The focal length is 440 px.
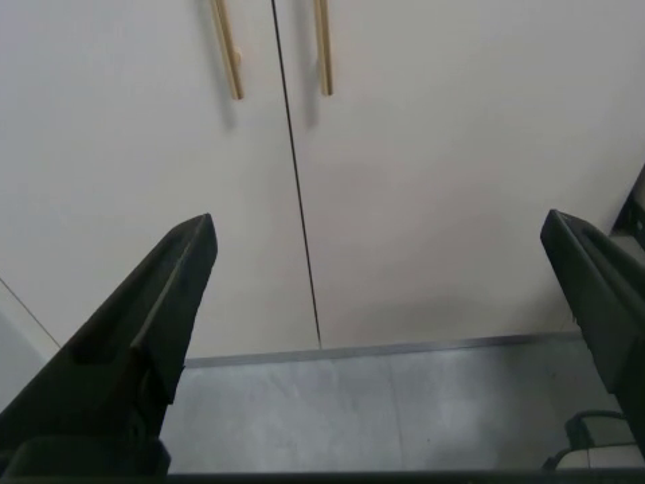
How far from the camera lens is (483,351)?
0.817 metres

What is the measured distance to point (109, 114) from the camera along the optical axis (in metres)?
0.422

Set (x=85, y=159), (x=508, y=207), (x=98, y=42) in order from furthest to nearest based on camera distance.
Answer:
(x=508, y=207)
(x=85, y=159)
(x=98, y=42)

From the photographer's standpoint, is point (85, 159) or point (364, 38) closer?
point (364, 38)

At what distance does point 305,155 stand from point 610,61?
312 millimetres

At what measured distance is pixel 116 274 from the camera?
571 millimetres

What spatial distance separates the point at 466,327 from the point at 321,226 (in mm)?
325

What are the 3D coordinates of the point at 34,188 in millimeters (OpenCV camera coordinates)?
(-299, -55, 473)

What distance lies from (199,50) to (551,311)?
0.619 meters

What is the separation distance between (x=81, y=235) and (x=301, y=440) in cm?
46.7

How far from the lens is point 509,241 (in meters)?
0.566

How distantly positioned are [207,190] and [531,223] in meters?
0.398

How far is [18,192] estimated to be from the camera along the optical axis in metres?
0.476

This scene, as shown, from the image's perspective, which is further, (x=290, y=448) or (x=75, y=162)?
(x=290, y=448)

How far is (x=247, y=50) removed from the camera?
1.273 ft

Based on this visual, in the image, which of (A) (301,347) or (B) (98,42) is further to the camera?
(A) (301,347)

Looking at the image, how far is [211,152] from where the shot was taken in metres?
0.456

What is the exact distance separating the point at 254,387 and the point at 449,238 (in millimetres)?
464

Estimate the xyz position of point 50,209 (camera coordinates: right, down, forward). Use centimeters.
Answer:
(-29.4, -3.6, 49.2)

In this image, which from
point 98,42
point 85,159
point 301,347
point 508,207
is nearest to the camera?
point 98,42

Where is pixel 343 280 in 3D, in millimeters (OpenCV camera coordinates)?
(29, 53, 603)

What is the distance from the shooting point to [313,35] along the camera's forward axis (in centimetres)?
38.1

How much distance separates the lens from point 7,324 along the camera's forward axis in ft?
2.030
